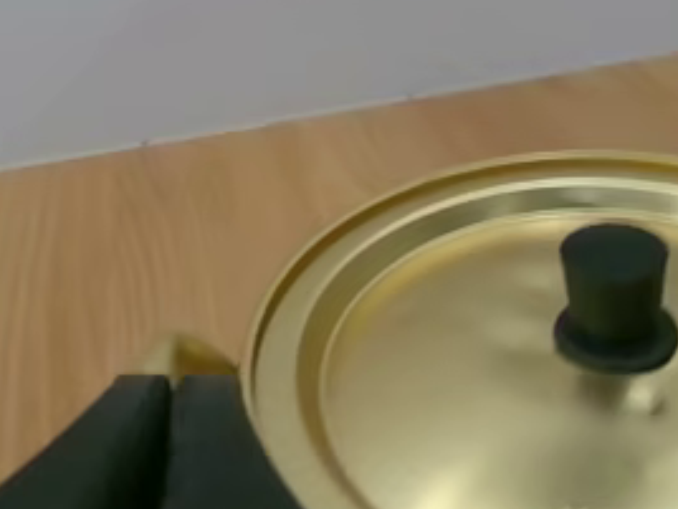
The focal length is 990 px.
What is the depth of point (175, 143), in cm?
49.6
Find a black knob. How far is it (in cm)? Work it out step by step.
Location: (616, 330)
Edge pixels: (617, 224), (617, 370)
Size in pixels = 370 − 224 = 146 px
Real size ≈ 3.2 cm
Distance = focal length × real size ÷ size in pixels = 990 × 3.2 ÷ 146 = 21.7 cm
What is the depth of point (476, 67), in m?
0.513
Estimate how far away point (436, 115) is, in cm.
49.1
